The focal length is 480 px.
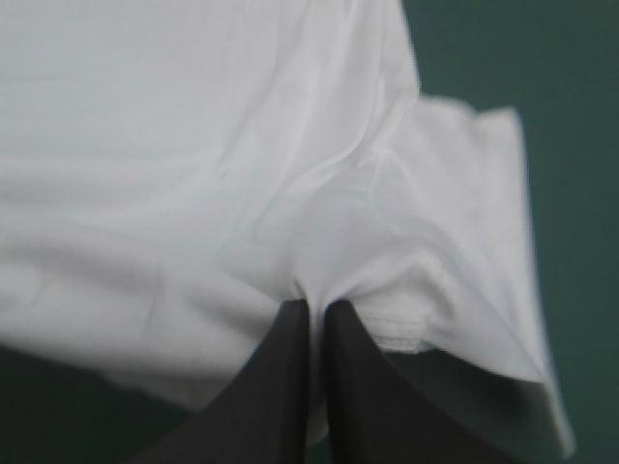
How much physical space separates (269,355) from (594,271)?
262mm

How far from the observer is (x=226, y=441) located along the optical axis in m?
0.064

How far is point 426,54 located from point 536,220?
0.411 ft

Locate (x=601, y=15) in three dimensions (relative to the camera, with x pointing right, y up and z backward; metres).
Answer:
(0.191, 0.127, -0.315)

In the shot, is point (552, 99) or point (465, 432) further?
point (552, 99)

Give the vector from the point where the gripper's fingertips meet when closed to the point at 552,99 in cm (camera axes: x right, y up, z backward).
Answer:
(15.3, 10.2, -18.2)

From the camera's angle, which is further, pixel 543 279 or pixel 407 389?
pixel 543 279

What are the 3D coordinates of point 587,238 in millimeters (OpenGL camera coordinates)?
(167, -17, -288)

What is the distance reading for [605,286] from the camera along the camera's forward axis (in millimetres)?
284

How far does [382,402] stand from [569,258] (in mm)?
255

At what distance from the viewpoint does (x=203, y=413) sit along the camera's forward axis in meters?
0.073

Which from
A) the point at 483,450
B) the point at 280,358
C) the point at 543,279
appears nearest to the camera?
the point at 483,450

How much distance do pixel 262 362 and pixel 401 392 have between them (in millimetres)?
26

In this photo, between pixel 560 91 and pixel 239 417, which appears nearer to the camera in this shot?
pixel 239 417

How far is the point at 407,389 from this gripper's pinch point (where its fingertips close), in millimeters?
45

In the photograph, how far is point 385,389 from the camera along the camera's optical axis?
79 millimetres

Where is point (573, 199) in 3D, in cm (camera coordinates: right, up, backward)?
(16.0, 0.6, -29.3)

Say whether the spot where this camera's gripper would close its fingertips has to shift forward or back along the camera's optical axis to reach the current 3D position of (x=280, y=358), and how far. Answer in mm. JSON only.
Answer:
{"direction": "back", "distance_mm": 33}

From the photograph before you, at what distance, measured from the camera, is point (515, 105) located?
0.997ft

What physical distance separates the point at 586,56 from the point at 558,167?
78mm

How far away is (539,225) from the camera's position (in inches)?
11.41

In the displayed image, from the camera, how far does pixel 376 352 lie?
92 mm

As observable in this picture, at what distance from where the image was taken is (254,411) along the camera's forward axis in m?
0.073

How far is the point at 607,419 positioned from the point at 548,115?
180 mm

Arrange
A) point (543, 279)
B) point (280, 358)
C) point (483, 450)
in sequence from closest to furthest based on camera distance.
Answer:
point (483, 450) < point (280, 358) < point (543, 279)

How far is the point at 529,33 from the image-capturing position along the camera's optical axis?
313mm
